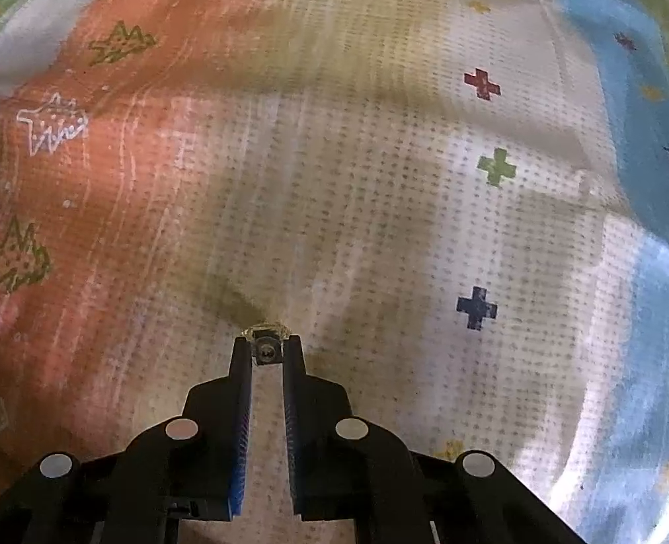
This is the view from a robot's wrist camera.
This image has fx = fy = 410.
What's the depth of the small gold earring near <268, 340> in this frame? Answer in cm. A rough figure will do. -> Close to 13 cm.
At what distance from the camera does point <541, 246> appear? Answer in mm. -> Estimated at 148 mm.
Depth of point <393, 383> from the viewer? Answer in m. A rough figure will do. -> 0.14 m or so.
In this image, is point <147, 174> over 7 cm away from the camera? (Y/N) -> Y.
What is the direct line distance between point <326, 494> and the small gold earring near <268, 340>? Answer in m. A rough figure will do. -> Looks like 0.07 m.
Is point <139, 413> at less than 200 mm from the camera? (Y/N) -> Y.
